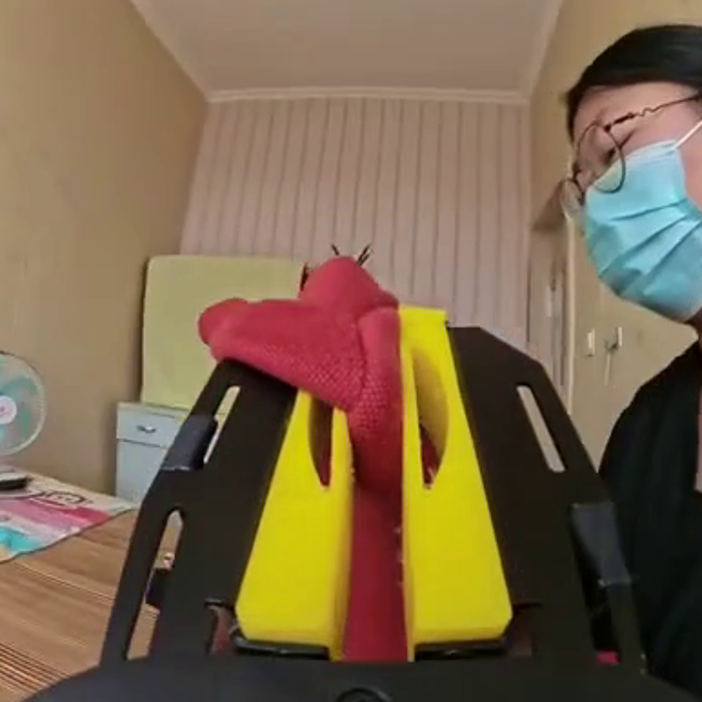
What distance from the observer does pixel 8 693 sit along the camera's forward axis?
2.102ft

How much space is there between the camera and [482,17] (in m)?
2.57

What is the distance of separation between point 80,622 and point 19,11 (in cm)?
254.3

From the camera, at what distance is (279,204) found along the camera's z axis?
11.262 feet

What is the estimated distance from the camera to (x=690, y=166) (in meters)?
0.33

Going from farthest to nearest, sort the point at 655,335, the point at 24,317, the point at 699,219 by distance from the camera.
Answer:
1. the point at 24,317
2. the point at 655,335
3. the point at 699,219

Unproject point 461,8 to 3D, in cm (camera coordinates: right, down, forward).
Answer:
(61.6, -198.0, 252.6)

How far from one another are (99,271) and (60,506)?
150.6cm

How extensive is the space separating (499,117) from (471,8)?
33.90 inches

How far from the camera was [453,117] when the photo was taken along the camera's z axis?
3275 millimetres

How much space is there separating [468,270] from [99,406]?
2.38 meters

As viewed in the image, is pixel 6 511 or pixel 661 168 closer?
pixel 661 168

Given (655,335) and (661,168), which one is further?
(655,335)

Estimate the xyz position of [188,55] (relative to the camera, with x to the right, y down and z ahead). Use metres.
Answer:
(-1.174, -2.042, 3.148)

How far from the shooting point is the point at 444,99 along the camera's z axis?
3.30 m

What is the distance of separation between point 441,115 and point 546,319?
157.9cm

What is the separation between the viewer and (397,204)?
3.29 m

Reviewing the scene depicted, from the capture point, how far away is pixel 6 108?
74.79 inches

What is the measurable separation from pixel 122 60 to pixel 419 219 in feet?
6.98

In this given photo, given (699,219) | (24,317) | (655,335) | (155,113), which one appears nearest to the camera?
(699,219)

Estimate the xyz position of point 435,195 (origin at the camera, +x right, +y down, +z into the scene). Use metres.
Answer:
(0.551, -1.020, 3.249)

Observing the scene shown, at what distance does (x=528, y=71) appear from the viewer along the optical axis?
299.2 centimetres

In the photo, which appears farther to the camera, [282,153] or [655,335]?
[282,153]
